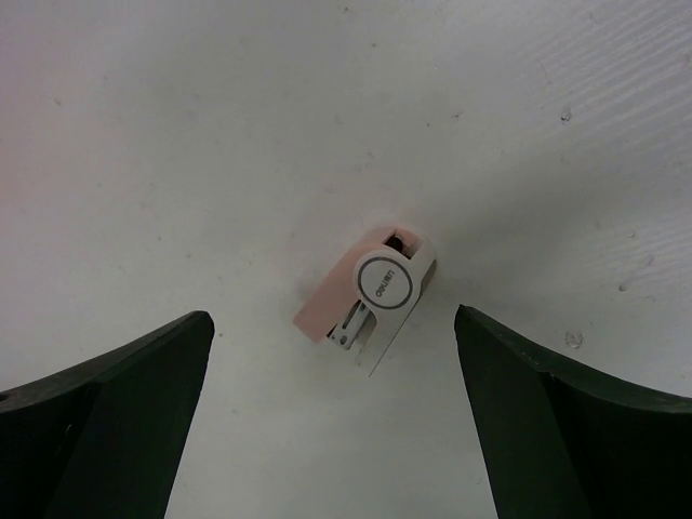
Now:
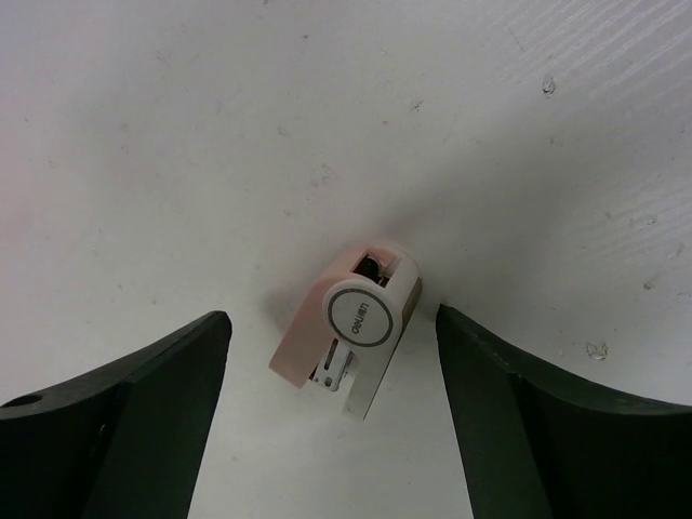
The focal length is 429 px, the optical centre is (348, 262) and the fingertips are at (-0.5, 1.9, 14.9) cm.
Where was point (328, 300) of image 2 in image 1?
[360, 265]
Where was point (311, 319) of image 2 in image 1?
[337, 284]
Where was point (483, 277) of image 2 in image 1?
[490, 266]
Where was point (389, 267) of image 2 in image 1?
[412, 247]
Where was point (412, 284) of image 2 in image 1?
[430, 263]
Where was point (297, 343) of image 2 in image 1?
[321, 304]
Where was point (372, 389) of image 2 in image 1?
[382, 348]
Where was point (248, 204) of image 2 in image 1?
[294, 179]
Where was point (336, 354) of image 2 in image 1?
[356, 314]
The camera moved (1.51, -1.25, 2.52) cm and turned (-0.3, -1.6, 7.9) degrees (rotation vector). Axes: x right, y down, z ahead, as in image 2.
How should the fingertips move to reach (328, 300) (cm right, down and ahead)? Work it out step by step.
In image 1: (360, 265)
Lens distortion: small
Without the rotation = (360, 265) rotated by (0.3, 1.6, -7.9) degrees = (372, 260)
Parallax in x = 372 − 328 = 44 px
Pixels from centre = 372 − 348 = 24 px
Depth = (focal length × move right − pixels from centre × move ahead) ÷ parallax = (429 × 1.51 − 24 × 2.52) ÷ 44 = (647.79 − 60.48) ÷ 44 = 587.31 ÷ 44 = 13.3 cm
Right of the camera = (x − centre x) × depth ÷ focal length = (328 − 348) × 13.3 ÷ 429 = -0.6 cm
Down from the camera = (y − centre y) × depth ÷ focal length = (300 − 262) × 13.3 ÷ 429 = 1.2 cm
From the fingertips = (right, down, depth) − fingertips = (-0.6, 1.2, 13.3) − (-0.5, 1.9, 14.9) = (-0.1, -0.7, -1.6) cm
Would closing now pinch that exact spot? maybe
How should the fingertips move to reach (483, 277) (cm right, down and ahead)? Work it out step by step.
In image 1: (490, 266)
Lens distortion: small
Without the rotation = (490, 266) rotated by (0.3, 1.6, -7.9) degrees = (502, 243)
Parallax in y = 243 − 277 = -34 px
Pixels from centre = 243 − 262 = -19 px
Depth = (focal length × move down − pixels from centre × move ahead) ÷ parallax = (429 × (-1.25) − (-19) × 2.52) ÷ (-34) = (-536.25 − (-47.88)) ÷ (-34) = -488.37 ÷ (-34) = 14.4 cm
Right of the camera = (x − centre x) × depth ÷ focal length = (483 − 348) × 14.4 ÷ 429 = 4.5 cm
Down from the camera = (y − centre y) × depth ÷ focal length = (277 − 262) × 14.4 ÷ 429 = 0.5 cm
From the fingertips = (right, down, depth) − fingertips = (4.5, 0.5, 14.4) − (-0.5, 1.9, 14.9) = (5.0, -1.4, -0.5) cm
Would closing now pinch that exact spot? no
